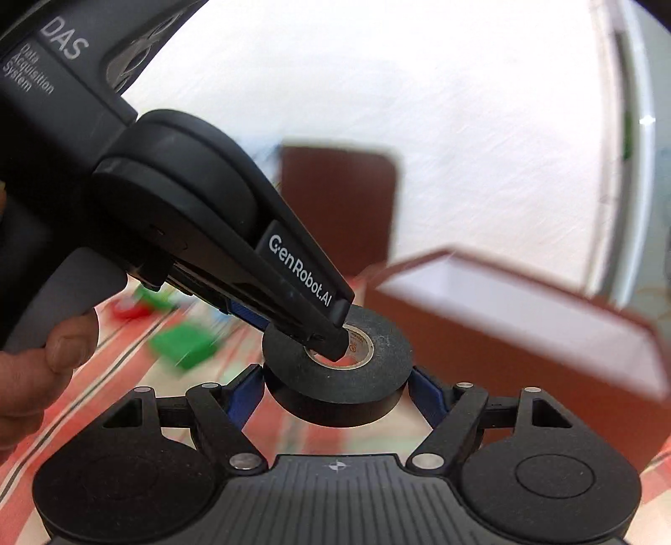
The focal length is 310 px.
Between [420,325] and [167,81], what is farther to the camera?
[167,81]

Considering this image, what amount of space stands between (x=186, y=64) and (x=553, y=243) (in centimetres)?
82.5

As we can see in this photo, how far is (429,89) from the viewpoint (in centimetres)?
44.4

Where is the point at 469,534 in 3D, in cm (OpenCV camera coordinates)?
(2.1, 3.8, 3.5)

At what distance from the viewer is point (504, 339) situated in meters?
0.177

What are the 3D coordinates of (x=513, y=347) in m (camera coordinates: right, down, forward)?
(0.110, 0.033, 0.173)

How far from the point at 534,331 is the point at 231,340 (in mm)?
350

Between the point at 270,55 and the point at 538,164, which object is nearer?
the point at 270,55

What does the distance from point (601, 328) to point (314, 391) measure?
1.098ft

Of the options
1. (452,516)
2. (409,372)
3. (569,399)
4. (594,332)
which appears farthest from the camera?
(594,332)

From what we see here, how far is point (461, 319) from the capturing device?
0.642 ft

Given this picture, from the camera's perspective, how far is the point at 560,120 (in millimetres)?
440

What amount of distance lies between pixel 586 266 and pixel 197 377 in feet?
2.504

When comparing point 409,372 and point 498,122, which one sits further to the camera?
point 498,122

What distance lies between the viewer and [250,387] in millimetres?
106

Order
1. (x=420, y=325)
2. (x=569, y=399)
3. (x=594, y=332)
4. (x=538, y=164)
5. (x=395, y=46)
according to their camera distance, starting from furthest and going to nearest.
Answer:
(x=538, y=164)
(x=395, y=46)
(x=594, y=332)
(x=420, y=325)
(x=569, y=399)

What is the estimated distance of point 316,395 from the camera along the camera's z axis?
10.2cm

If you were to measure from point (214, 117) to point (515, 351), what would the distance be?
57.7 cm

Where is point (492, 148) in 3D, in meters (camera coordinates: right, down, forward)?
(0.280, -0.269, 0.475)

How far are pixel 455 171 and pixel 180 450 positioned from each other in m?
0.562

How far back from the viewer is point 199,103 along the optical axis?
1.490 feet

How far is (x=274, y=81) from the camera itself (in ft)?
1.460

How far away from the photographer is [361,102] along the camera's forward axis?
0.458 meters
